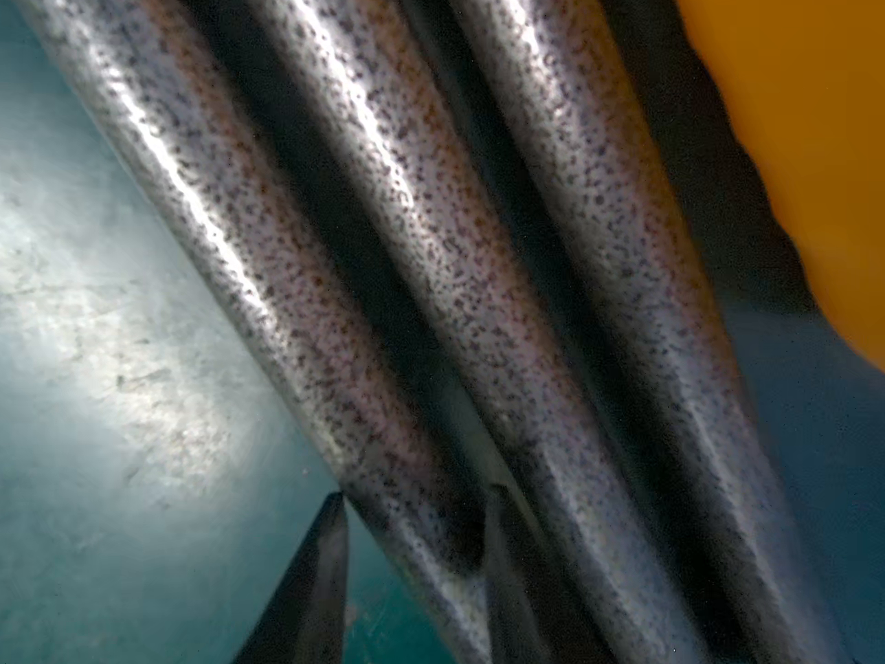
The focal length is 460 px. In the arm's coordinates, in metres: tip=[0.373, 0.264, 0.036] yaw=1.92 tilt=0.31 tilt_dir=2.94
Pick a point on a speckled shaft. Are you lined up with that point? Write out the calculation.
Speckled shaft: pixel (247, 272)
Where the gripper would land: (430, 535)
Gap right in the image ~ -0.032 m
Gap up in the image ~ 0.052 m
Image right, in the arm's axes = (cos(yaw), sin(yaw)) = (cos(1.92), sin(1.92)) = (-0.342, 0.940)
Image up, in the arm's axes = (-sin(yaw), cos(yaw)) = (-0.940, -0.342)
Move = gap right * image right + gap up * image up = -0.032 * (-0.342, 0.940) + 0.052 * (-0.940, -0.342) = (-0.038, -0.048) m
Target = tip + move = (0.373, 0.264) + (-0.038, -0.048) = (0.335, 0.216) m
Length of the move = sqrt((-0.038)**2 + (-0.048)**2) = 0.061 m
Lined up (within 0.02 m)? 0.061 >= 0.02, so no
